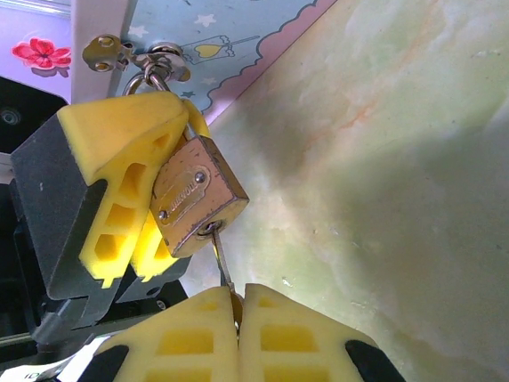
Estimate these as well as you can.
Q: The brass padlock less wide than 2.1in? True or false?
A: True
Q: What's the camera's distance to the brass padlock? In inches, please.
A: 4.0in
